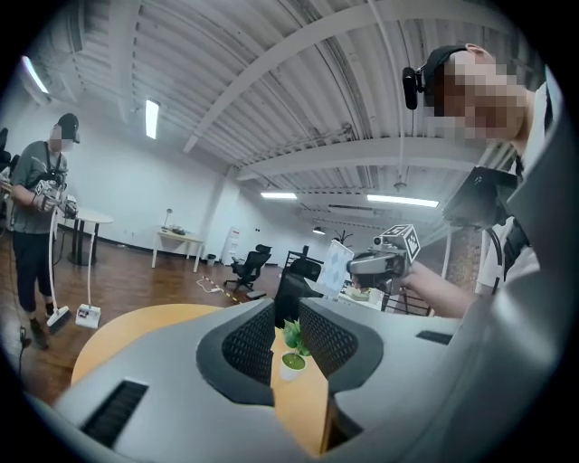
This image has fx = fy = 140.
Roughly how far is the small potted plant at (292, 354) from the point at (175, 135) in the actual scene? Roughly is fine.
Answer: about 443 centimetres
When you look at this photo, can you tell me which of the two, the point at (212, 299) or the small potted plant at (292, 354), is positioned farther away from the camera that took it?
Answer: the point at (212, 299)
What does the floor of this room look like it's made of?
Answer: It looks like dark brown wood planks.
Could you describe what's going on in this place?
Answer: This is a large, bright room with white walls and a ribbed white ceiling, seen through a fisheye lens just behind a gripper's jaws. A person in a cap stands at the left near some long-handled cleaning tools, while another person wearing a head-mounted device leans in at the right with a gripper device. A small potted plant sits between the jaws, and tables and an office chair are spread out behind.
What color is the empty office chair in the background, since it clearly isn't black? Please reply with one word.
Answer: Black
